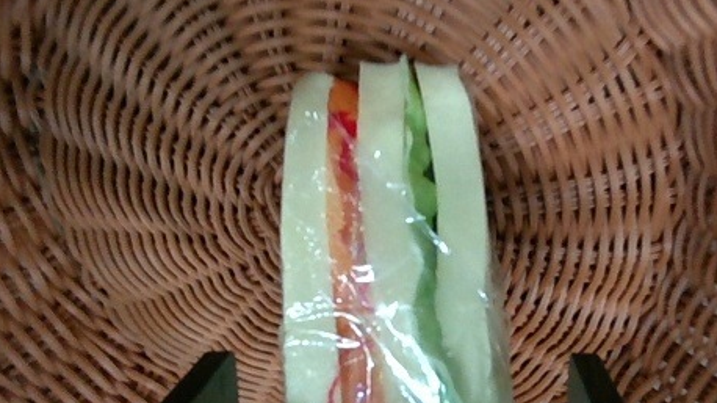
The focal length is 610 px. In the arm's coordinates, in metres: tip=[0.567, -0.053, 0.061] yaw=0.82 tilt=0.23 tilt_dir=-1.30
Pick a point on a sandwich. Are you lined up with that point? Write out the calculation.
Sandwich: pixel (393, 322)
Spot straight below the gripper: (407, 366)
Error right in the image: about 0.002 m
Error up in the image: about 0.028 m
Image right, in the arm's axes = (cos(yaw), sin(yaw)) = (cos(0.82), sin(0.82)) = (0.682, 0.731)
Image up, in the arm's axes = (-sin(yaw), cos(yaw)) = (-0.731, 0.682)
Move = error right * image right + error up * image up = 0.002 * (0.682, 0.731) + 0.028 * (-0.731, 0.682) = (-0.019, 0.021) m
Goal = tip + move = (0.567, -0.053) + (-0.019, 0.021) = (0.548, -0.032) m
Length of the move = sqrt((-0.019)^2 + 0.021^2) = 0.028 m
Lined up (within 0.02 m)? 0.028 >= 0.02, so no
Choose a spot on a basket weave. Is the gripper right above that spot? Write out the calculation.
Basket weave: pixel (667, 101)
Spot straight below the gripper: (407, 366)
Error right in the image: about 0.069 m
Error up in the image: about 0.063 m
Image right, in the arm's axes = (cos(yaw), sin(yaw)) = (cos(0.82), sin(0.82)) = (0.682, 0.731)
Image up, in the arm's axes = (-sin(yaw), cos(yaw)) = (-0.731, 0.682)
Move = error right * image right + error up * image up = 0.069 * (0.682, 0.731) + 0.063 * (-0.731, 0.682) = (0.001, 0.093) m
Goal = tip + move = (0.567, -0.053) + (0.001, 0.093) = (0.568, 0.040) m
Length of the move = sqrt(0.001^2 + 0.093^2) = 0.093 m
Lined up (within 0.02 m)? 0.093 >= 0.02, so no
